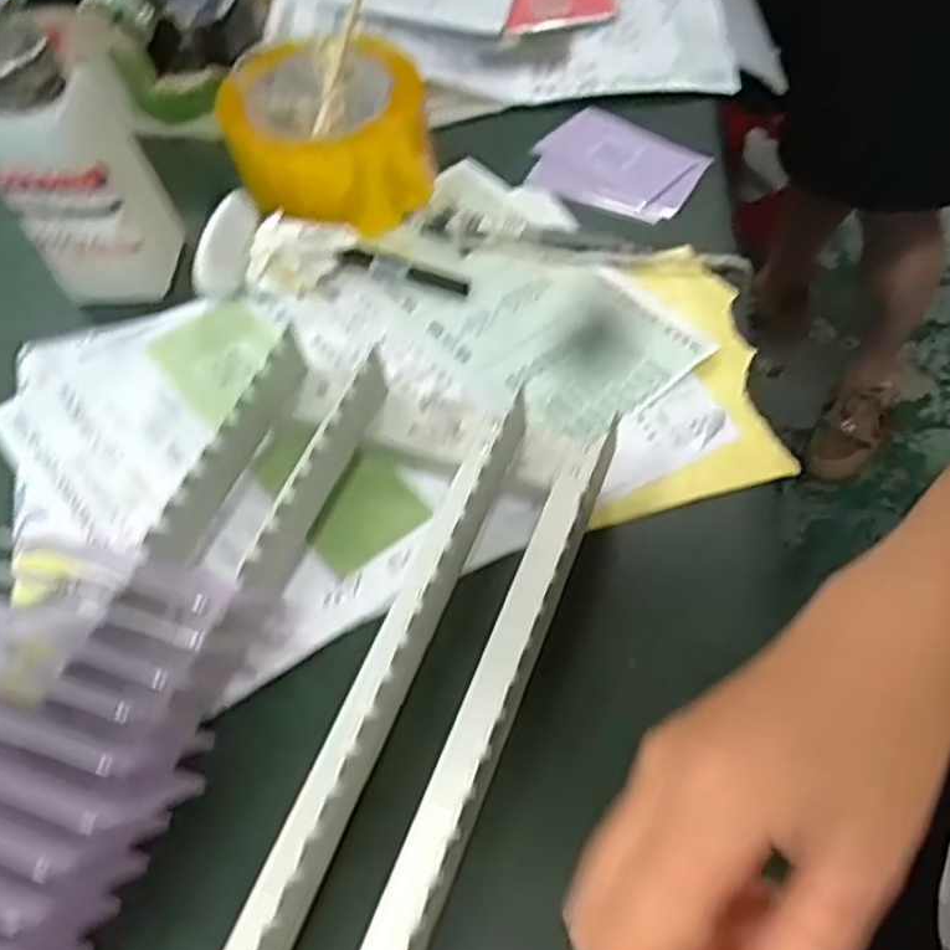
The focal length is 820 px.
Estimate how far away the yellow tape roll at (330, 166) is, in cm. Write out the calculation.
Endpoints: (219, 129), (428, 129)
Real size ≈ 11.6 cm
Size in the image = 428 - 219 = 209 px
Depth = focal length * real size / size in the image = 820 * 11.6 / 209 = 45.5 cm
